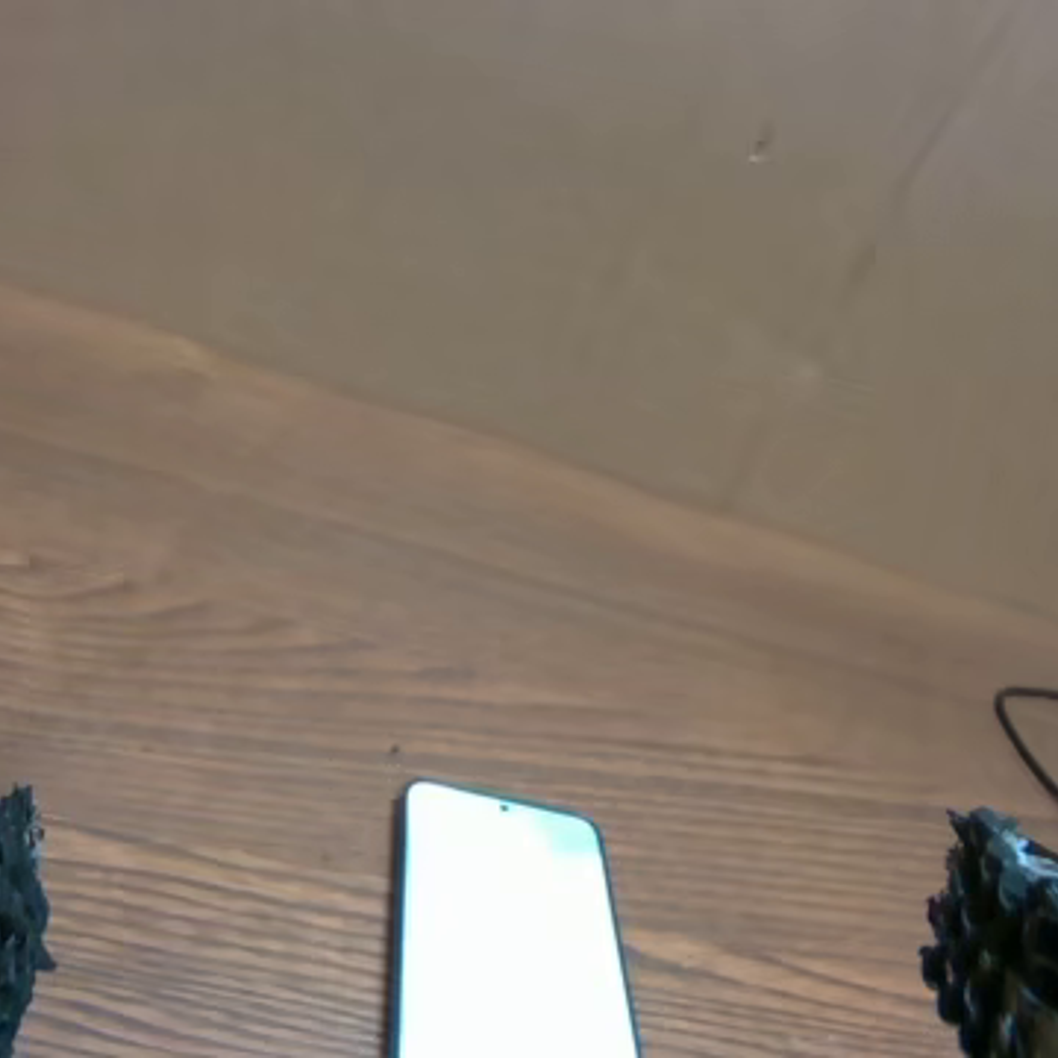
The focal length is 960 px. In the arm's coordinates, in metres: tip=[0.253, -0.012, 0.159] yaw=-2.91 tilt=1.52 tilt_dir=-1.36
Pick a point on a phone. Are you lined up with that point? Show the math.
Phone: at (509, 953)
Going straight down, the gripper lands: below the picture
Offset right in the picture ≈ 0.072 m
Offset up in the picture ≈ 0.125 m
Picture right, in the arm's axes = (cos(yaw), sin(yaw)) = (cos(-2.91), sin(-2.91)) = (-0.973, -0.230)
Picture up, in the arm's axes = (-sin(yaw), cos(yaw)) = (0.230, -0.973)
Move = offset right × picture right + offset up × picture up = 0.072 × (-0.973, -0.230) + 0.125 × (0.230, -0.973) = (-0.041, -0.138) m
Target = tip + move = (0.253, -0.012) + (-0.041, -0.138) = (0.212, -0.150) m
Length of the move = √((-0.041)² + (-0.138)²) = 0.144 m
Lined up (within 0.02 m)? 0.144 ≥ 0.02, so no
